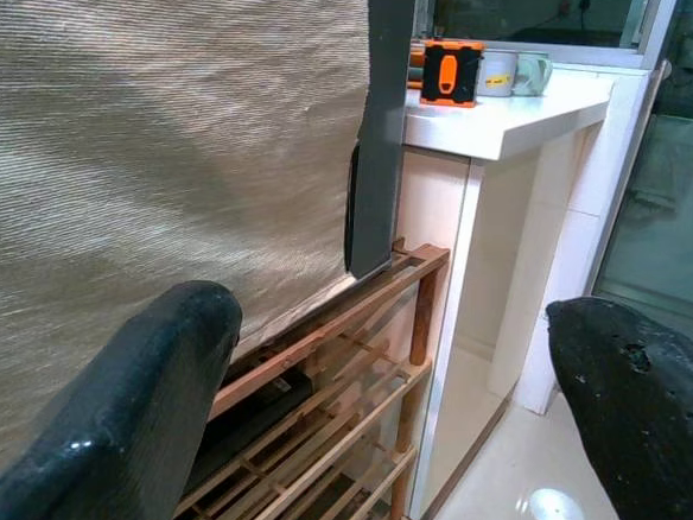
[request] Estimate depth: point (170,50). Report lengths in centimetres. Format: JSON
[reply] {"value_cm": 24.7}
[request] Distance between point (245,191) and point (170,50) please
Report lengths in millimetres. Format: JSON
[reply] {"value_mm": 97}
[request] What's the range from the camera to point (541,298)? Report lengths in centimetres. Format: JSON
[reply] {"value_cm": 101.9}
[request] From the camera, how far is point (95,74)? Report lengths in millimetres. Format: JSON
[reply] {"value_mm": 224}
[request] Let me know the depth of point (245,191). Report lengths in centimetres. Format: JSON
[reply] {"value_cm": 31.7}
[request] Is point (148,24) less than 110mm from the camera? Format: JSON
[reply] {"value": false}
